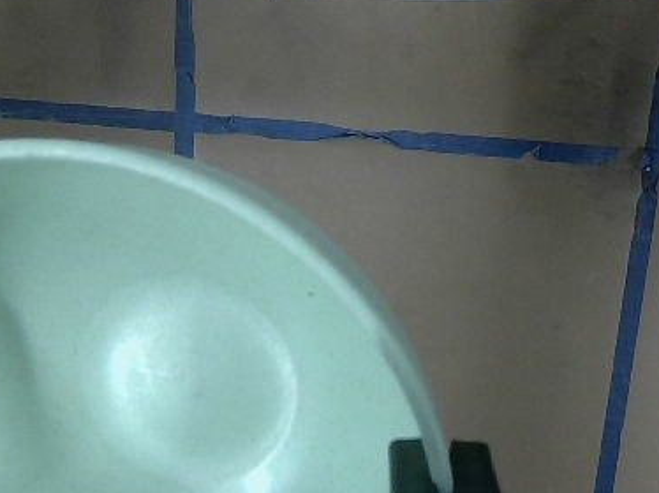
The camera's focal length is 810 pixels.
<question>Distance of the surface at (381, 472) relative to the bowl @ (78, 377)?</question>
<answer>approximately 78 mm</answer>
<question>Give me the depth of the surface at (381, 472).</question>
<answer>approximately 182 mm</answer>
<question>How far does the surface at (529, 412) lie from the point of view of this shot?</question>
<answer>approximately 433 mm</answer>
